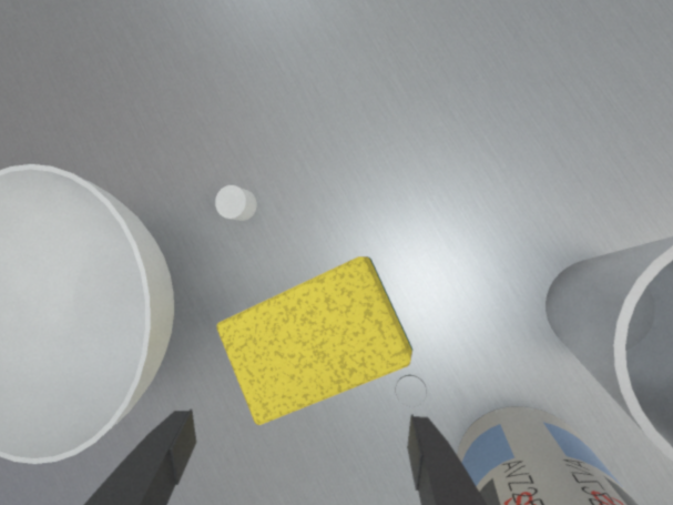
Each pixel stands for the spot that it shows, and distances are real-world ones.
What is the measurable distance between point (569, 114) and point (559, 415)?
0.566 ft

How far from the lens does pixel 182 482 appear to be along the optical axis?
0.28m

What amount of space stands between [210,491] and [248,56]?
307 mm

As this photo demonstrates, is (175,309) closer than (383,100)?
No

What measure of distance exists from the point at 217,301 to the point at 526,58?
0.822 ft

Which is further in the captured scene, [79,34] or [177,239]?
[79,34]

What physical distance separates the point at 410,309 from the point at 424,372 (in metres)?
0.04

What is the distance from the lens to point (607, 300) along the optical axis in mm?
127

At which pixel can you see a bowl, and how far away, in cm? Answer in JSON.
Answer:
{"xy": [65, 312], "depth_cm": 29.4}

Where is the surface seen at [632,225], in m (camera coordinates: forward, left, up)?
(0.211, -0.164, 0.015)

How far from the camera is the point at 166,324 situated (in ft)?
0.74

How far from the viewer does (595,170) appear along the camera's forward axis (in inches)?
8.47

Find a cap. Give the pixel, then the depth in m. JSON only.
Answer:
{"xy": [235, 203], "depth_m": 0.249}

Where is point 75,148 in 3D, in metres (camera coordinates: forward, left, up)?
(0.301, 0.205, 0.082)

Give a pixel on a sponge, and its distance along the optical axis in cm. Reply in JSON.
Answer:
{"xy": [315, 341], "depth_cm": 22.0}

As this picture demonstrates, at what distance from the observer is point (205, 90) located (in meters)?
0.28

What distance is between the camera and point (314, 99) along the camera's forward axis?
255 millimetres

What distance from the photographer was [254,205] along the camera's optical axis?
10.25 inches

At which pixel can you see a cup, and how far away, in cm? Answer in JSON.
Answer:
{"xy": [652, 337], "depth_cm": 20.0}

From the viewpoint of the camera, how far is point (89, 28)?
0.30m

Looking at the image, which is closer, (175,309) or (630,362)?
(630,362)
